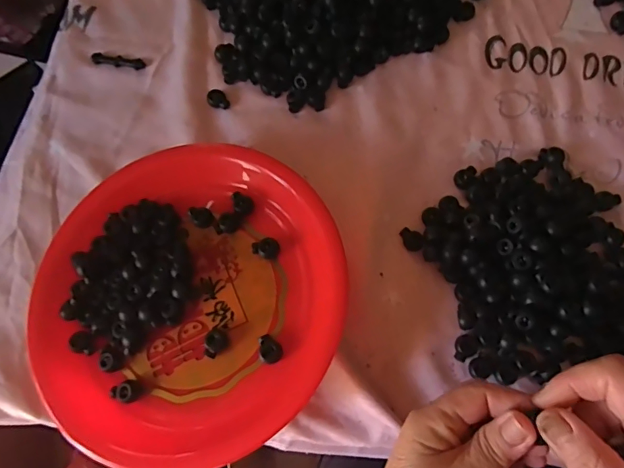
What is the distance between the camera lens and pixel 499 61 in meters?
0.457

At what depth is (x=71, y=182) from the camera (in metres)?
0.457

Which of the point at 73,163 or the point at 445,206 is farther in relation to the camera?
the point at 73,163

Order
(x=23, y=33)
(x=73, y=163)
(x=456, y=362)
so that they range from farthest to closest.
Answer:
(x=23, y=33) → (x=73, y=163) → (x=456, y=362)

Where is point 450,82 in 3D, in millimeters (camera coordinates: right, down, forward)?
(137, -150, 454)

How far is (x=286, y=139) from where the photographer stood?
17.54 inches

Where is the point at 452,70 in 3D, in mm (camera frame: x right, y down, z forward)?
(140, -163, 458)

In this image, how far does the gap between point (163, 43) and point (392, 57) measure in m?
0.237

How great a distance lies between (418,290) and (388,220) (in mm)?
68

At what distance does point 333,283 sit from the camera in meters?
0.358

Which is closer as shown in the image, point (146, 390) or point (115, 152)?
point (146, 390)

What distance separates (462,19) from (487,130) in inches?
5.01

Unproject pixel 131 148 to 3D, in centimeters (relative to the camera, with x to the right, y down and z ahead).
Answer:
(-17.6, -8.3, 46.5)

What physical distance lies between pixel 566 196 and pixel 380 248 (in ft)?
0.563

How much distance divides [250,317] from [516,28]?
390mm

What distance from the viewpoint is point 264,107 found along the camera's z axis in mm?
461

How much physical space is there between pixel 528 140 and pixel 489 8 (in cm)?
15.2

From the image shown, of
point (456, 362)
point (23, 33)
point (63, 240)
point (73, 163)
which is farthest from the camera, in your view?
point (23, 33)

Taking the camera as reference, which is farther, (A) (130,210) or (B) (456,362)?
(A) (130,210)

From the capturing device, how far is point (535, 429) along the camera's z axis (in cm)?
24.3

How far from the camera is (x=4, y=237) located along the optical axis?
441 millimetres

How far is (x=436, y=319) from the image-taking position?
0.389m

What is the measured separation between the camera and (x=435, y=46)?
465 millimetres
